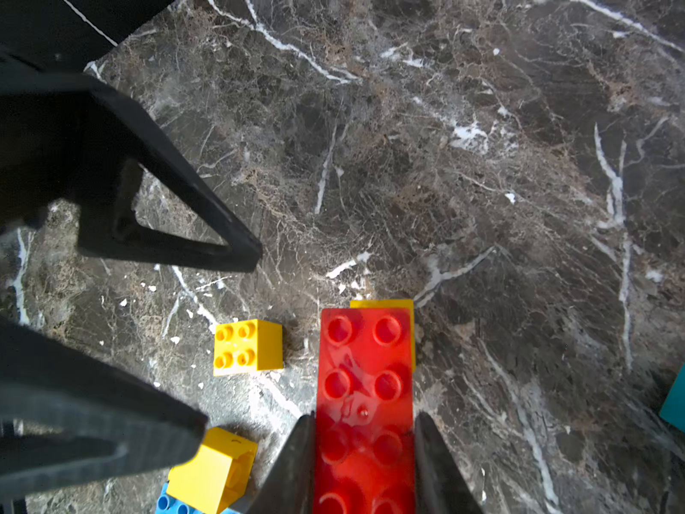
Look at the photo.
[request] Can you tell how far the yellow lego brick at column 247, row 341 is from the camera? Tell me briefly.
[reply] Maybe 19.2 centimetres.
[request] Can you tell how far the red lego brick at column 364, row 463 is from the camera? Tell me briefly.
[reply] Maybe 8.5 centimetres.
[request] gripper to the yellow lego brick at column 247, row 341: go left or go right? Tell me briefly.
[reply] Left, as far as I can tell.
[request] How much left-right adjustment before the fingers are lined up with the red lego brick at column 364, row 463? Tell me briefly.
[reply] Best guess: 0.1 centimetres right.
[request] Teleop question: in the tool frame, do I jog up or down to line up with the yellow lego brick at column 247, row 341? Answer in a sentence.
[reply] Go down.
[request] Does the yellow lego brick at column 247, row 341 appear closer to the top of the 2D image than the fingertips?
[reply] Yes.
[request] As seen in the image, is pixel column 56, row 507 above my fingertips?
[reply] No.
